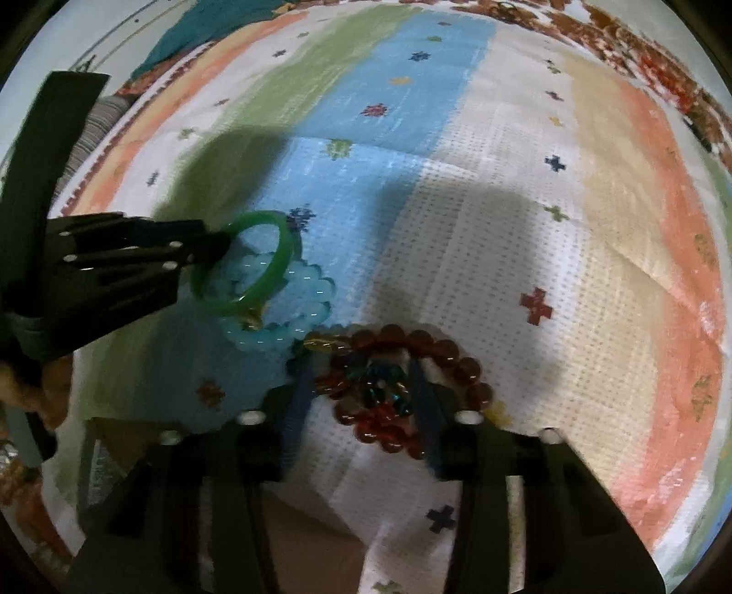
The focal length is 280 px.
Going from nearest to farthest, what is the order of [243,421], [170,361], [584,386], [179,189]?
1. [243,421]
2. [584,386]
3. [170,361]
4. [179,189]

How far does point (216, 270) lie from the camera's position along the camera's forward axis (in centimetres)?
16.1

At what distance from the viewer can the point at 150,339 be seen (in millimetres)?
151

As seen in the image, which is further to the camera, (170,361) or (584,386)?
(170,361)

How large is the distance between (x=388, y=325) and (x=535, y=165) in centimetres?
14.6

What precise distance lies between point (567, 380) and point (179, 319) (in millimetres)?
227

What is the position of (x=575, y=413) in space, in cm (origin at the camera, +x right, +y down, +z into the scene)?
(10.6, 5.8, 10.4)

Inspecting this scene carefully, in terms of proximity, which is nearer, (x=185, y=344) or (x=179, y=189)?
(x=185, y=344)

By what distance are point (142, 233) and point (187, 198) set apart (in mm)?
69

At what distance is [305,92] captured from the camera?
0.21 meters

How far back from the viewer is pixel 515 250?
132mm

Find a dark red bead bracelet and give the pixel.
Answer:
[462, 361]

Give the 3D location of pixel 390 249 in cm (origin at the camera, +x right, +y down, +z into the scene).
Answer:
(1.3, -2.6, 14.4)

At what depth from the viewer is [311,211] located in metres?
0.16

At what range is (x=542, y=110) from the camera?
0.540 ft

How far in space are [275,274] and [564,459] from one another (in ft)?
0.49

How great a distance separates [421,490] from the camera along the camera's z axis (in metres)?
0.11

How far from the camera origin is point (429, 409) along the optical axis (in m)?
0.08
